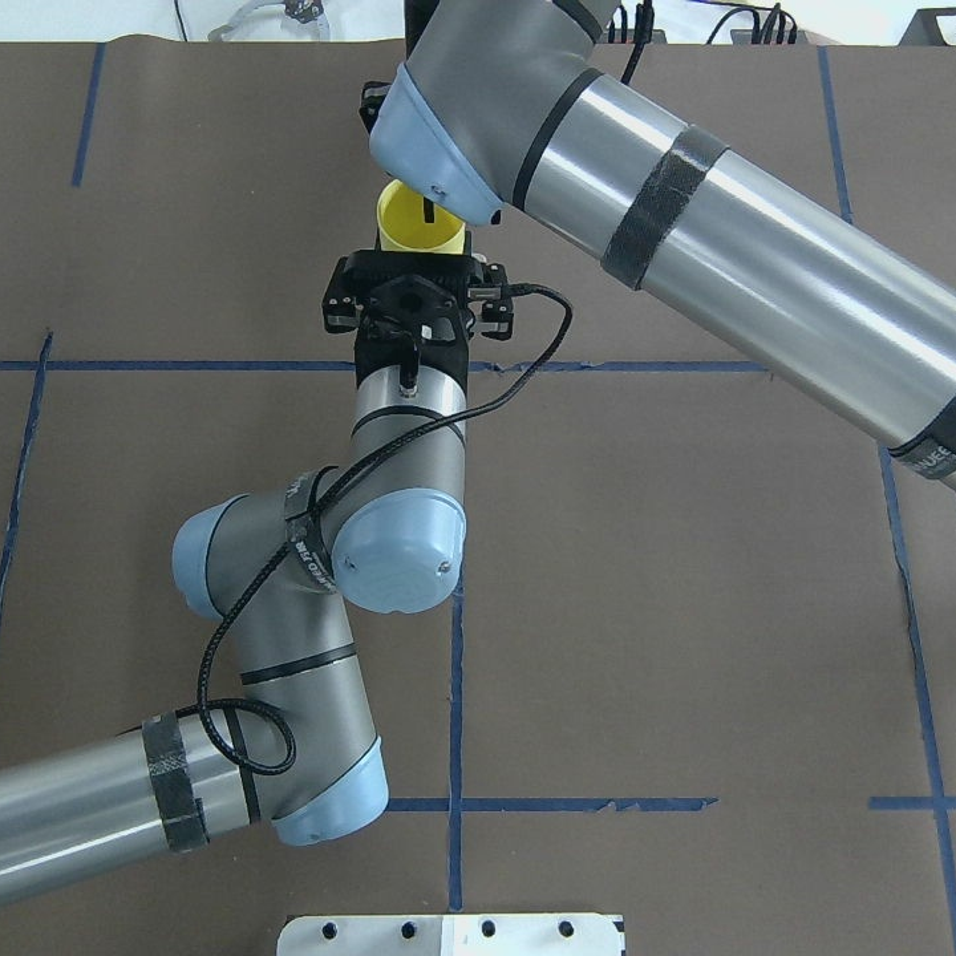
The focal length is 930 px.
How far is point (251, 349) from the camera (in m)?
0.899
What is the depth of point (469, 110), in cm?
43.2
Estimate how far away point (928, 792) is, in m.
0.764
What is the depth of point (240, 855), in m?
0.739
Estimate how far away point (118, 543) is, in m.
0.829
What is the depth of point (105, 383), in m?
0.889
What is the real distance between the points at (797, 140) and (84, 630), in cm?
86.3
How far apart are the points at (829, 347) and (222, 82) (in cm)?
83.8
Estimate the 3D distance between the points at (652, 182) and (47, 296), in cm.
72.2
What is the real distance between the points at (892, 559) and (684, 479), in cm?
19.6
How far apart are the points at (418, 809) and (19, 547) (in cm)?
42.2
